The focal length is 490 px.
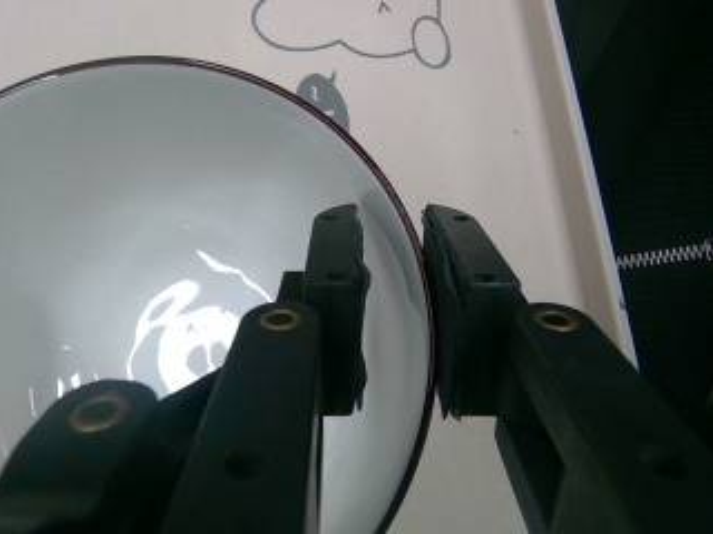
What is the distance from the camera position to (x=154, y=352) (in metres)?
0.14

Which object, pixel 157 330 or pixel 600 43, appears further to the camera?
pixel 600 43

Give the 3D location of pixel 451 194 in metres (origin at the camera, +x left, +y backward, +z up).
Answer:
(-0.033, -0.167, 0.025)

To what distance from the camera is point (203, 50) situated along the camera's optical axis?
0.567ft

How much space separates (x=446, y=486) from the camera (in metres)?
0.15

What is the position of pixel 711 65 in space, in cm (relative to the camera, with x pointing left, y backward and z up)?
(-14.8, -19.9, 8.4)

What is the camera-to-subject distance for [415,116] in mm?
172

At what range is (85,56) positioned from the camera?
170 millimetres

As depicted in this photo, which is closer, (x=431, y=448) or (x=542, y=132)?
(x=431, y=448)

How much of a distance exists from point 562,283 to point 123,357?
14.1 centimetres

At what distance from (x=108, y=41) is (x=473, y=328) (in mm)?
169

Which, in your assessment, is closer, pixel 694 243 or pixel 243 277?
pixel 243 277

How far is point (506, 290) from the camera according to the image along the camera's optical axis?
77 millimetres

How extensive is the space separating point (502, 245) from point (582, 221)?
29 mm

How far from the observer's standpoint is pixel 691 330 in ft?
0.63

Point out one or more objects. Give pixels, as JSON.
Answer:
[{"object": "bowl", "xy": [110, 223]}]

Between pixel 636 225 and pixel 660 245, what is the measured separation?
1.3 centimetres

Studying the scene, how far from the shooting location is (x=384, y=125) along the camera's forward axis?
171mm
